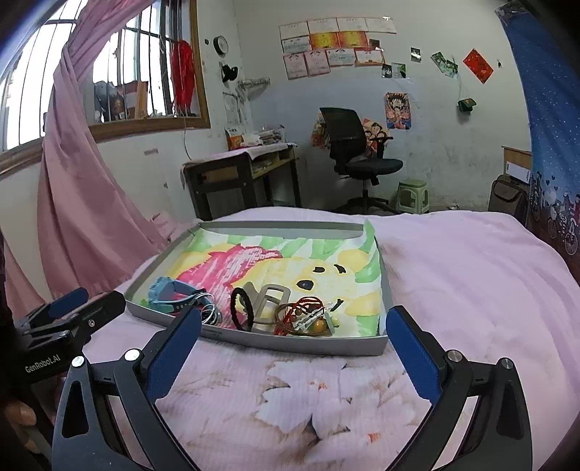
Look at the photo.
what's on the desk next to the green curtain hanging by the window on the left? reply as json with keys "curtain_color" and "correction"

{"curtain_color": "pink", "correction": "the curtain by the window on the left is pink, not green"}

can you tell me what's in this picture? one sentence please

a colorful tray holding a few small items sits on a table with a pale pink cloth, with black gripper fingers at the edges and a room with a window, a desk and a black office chair behind it.

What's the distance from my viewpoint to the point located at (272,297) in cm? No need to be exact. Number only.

26

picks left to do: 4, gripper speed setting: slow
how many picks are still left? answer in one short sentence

there are 4 picks left to do.

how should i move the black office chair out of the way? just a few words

push it by the backrest

